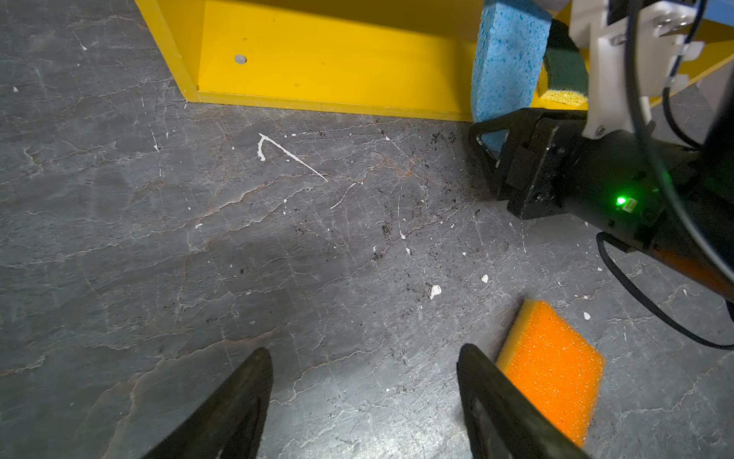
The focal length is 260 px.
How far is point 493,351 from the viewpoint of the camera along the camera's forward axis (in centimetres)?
21.2

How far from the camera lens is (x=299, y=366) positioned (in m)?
0.175

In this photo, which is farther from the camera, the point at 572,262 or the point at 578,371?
the point at 572,262

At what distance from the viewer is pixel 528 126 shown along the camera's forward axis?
17.3 centimetres

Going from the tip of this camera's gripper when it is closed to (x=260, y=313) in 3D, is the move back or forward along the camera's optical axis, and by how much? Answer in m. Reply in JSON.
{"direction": "forward", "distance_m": 0.085}

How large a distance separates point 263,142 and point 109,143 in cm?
10.7

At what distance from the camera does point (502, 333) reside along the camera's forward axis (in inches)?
8.65

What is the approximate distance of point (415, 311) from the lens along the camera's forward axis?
207 mm

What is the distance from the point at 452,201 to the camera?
25.1 centimetres

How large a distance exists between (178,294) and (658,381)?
0.420 m

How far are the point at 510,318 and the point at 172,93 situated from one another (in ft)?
1.115

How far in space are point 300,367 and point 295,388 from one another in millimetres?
12

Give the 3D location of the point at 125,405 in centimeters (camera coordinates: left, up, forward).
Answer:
(13.9, -10.1, 14.8)

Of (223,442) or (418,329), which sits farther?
(418,329)

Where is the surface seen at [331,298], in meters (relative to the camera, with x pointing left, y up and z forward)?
(0.027, -0.057, 0.194)

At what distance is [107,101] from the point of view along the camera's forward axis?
199 mm

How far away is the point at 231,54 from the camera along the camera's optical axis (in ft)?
0.740

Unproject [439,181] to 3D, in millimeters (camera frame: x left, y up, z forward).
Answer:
(-72, 33, 255)

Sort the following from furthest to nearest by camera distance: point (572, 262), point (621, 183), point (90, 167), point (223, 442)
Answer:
point (572, 262) → point (90, 167) → point (621, 183) → point (223, 442)

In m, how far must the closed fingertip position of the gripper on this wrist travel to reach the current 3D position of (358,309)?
0.104

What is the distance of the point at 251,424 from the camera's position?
81mm

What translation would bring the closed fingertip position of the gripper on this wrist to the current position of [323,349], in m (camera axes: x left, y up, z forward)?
(0.030, -0.036, 0.088)

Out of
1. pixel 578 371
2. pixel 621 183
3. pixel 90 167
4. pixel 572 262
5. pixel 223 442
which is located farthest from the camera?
pixel 572 262

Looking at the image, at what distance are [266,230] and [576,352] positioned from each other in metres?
0.264

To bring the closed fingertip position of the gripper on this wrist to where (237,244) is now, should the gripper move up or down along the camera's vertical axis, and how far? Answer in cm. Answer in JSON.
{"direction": "up", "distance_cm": 3.2}

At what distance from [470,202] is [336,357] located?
181mm
